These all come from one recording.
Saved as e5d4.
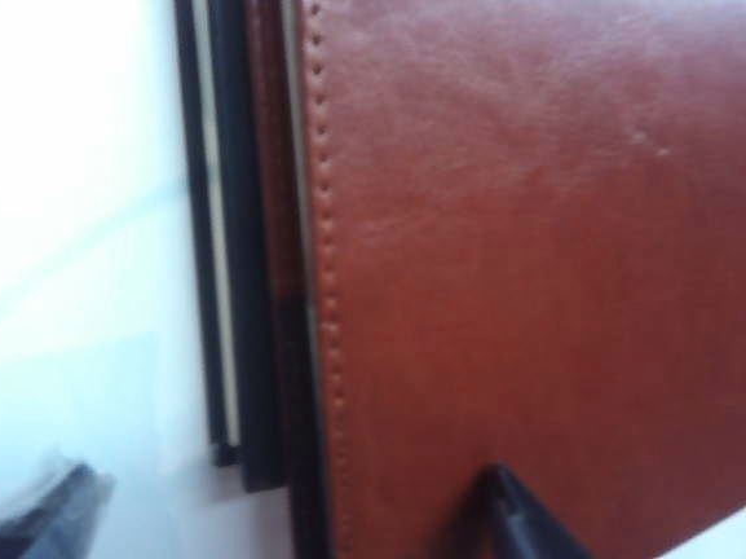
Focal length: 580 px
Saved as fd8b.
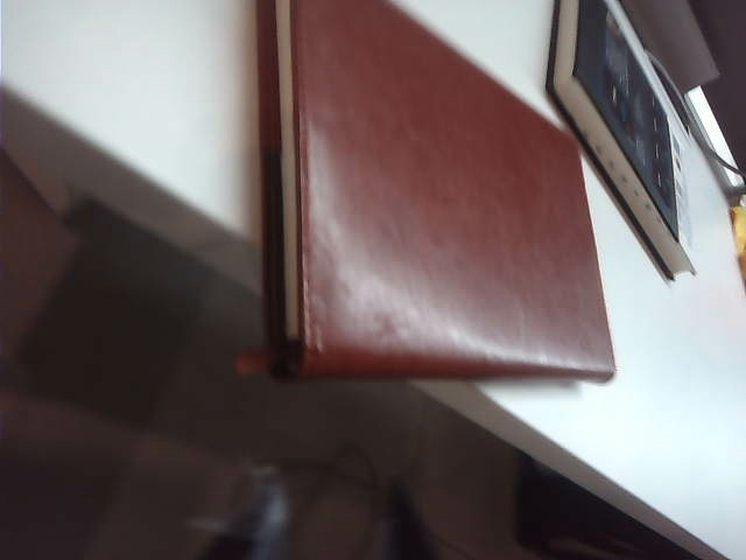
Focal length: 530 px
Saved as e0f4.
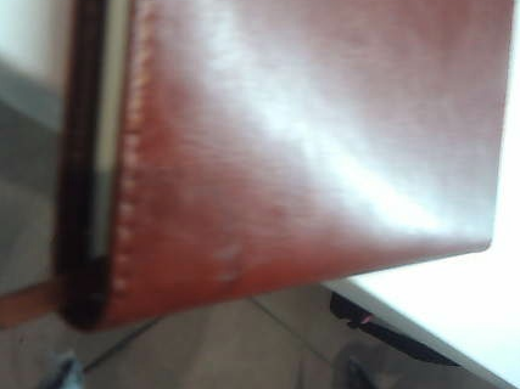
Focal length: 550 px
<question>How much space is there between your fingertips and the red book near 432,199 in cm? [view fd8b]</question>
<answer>12.3 cm.</answer>
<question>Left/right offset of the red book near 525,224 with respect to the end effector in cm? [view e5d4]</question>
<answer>Estimate: 4.1 cm right.</answer>
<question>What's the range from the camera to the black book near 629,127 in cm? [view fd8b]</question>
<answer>Looks like 42.3 cm.</answer>
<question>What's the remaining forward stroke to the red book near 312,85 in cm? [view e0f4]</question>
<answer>I'd say 6.1 cm.</answer>
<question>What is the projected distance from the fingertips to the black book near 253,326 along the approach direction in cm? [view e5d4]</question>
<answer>Approx. 1.9 cm.</answer>
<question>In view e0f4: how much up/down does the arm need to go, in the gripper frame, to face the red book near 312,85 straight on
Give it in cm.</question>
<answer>You need 3.0 cm up.</answer>
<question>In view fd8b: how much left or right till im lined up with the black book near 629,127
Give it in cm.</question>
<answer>Probably 20.2 cm right.</answer>
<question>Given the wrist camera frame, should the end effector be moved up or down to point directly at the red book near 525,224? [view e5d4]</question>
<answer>I'd say up.</answer>
